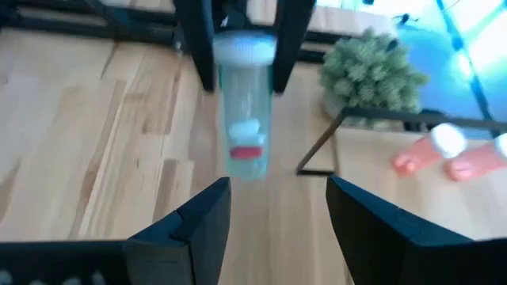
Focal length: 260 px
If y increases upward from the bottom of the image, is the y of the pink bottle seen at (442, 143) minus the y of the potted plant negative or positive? Negative
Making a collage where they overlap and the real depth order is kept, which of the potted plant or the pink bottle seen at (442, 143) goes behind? The potted plant
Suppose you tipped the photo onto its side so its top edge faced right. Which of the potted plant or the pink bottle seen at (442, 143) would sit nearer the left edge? The pink bottle
